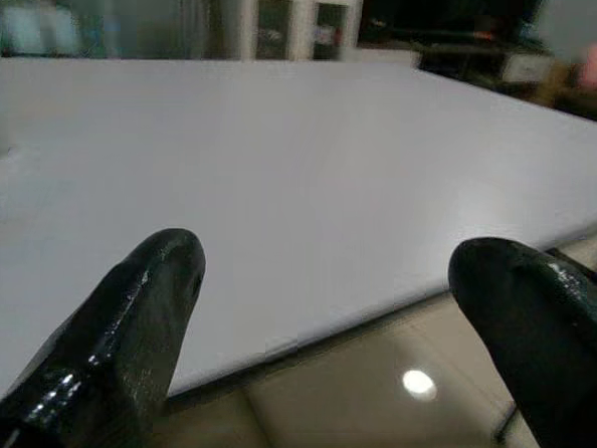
How far away does the surface at (510, 338) sit from the point where this was shot?
=> About 8.2 cm
Of the surface at (491, 308) and the surface at (110, 312), is the latter farther from the camera?
=> No
Work out how far the surface at (538, 407) is from the surface at (110, 312).
=> About 7.8 cm
Not the pixel distance, the real one: how far is the surface at (79, 324) from the surface at (517, 286)?
=> About 7.7 cm
I want to know how far the surface at (79, 324) is from the camera.
=> About 6.1 cm
Find the distance between the surface at (169, 325) and the camera.
=> About 8.1 cm
